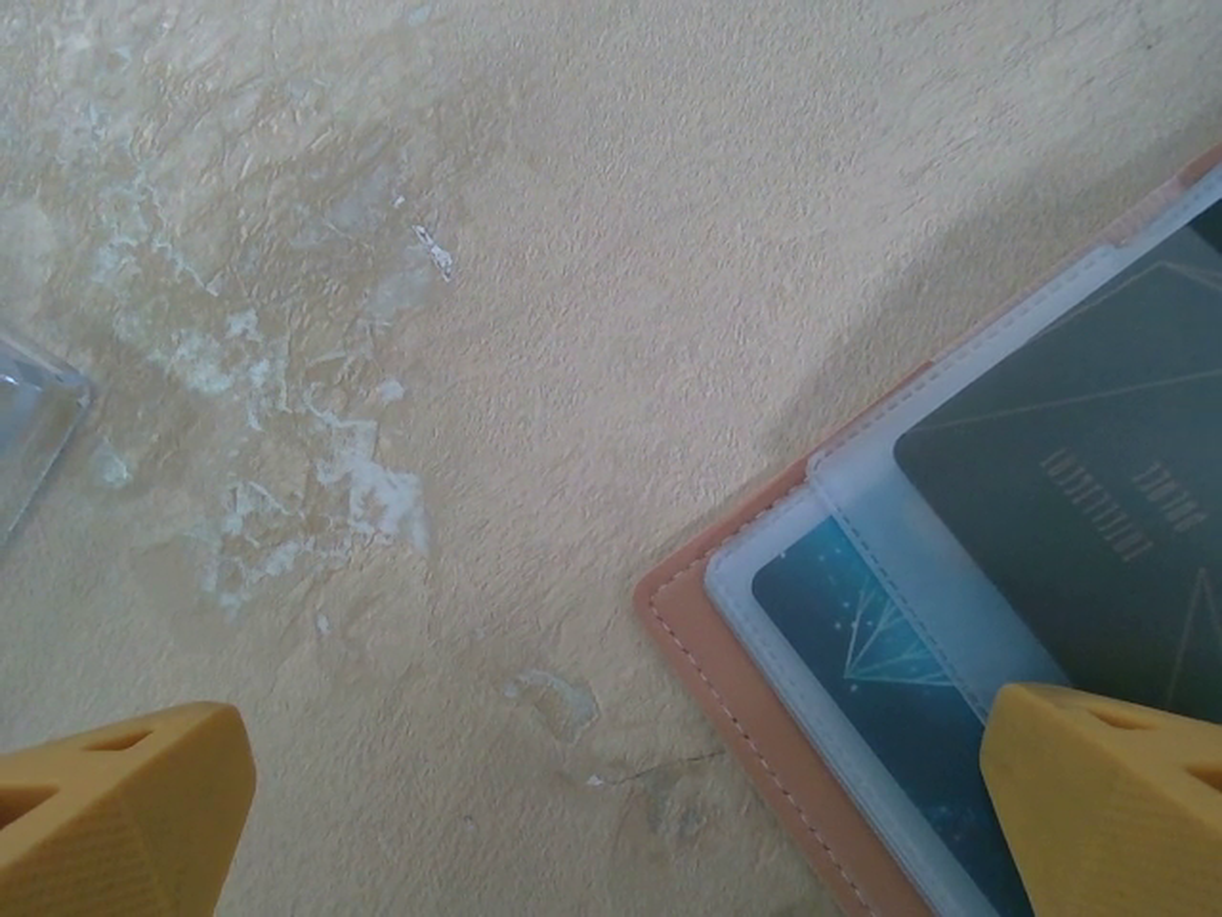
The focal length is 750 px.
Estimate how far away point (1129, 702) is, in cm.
9.1
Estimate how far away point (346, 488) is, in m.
0.126
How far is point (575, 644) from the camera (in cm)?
11.5
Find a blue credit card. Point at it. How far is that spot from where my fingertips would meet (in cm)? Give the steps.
Where the fingertips would meet: pixel (609, 725), depth ≈ 9.4 cm
Blue credit card: pixel (821, 593), depth ≈ 10.0 cm
Ahead = object depth - fingertip depth = 10.0 - 9.4 = 0.6 cm
Right of the fingertips ≈ 2.9 cm
Down from the fingertips ≈ -1.5 cm
Total distance = √(ahead² + right² + down²) = √(0.6² + 2.9² + (-1.5)²) = 3.3 cm
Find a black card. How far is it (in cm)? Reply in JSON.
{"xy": [1072, 467], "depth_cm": 9.1}
